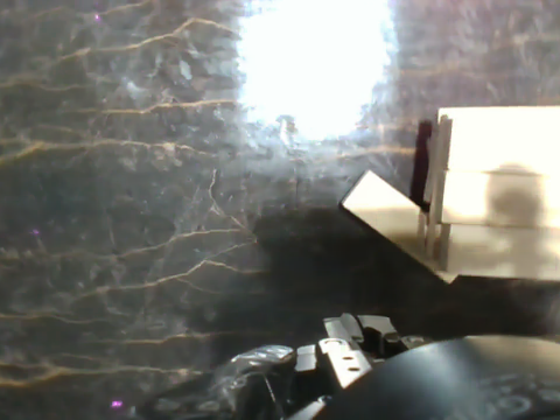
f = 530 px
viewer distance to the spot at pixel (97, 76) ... 12.6 in
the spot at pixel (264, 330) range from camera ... 13.4 in
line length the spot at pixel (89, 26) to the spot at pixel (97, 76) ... 1.2 in
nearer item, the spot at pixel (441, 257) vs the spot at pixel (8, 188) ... the spot at pixel (441, 257)
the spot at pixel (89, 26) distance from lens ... 12.5 in
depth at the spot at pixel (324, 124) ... 12.6 in
